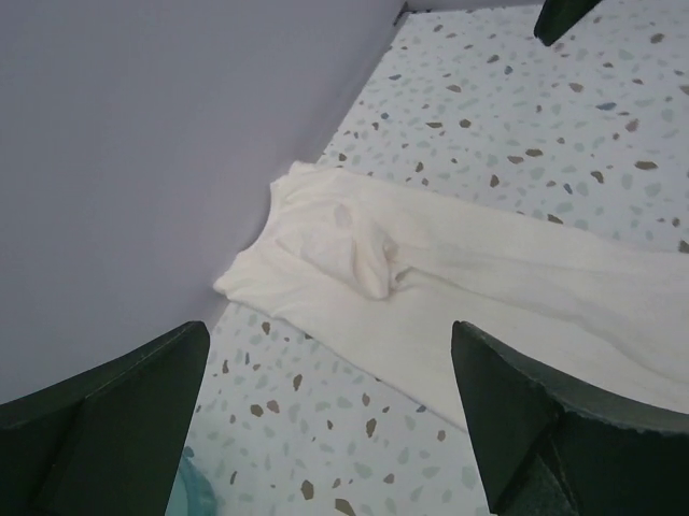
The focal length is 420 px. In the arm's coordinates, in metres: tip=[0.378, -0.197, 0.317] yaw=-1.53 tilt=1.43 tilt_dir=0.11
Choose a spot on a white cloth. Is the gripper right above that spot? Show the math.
White cloth: pixel (371, 263)
Going straight down, the gripper lands at: (477, 451)
Error right in the picture ≈ -0.095 m
Error up in the picture ≈ 0.224 m
Picture right, in the arm's axes = (cos(yaw), sin(yaw)) = (cos(-1.53), sin(-1.53)) = (0.041, -0.999)
Picture up, in the arm's axes = (-sin(yaw), cos(yaw)) = (0.999, 0.041)
Move = error right * picture right + error up * picture up = -0.095 * (0.041, -0.999) + 0.224 * (0.999, 0.041) = (0.220, 0.104) m
Goal = tip + move = (0.378, -0.197) + (0.220, 0.104) = (0.598, -0.093) m
Length of the move = sqrt(0.220^2 + 0.104^2) = 0.243 m
Lined up (within 0.02 m)? 0.243 >= 0.02, so no
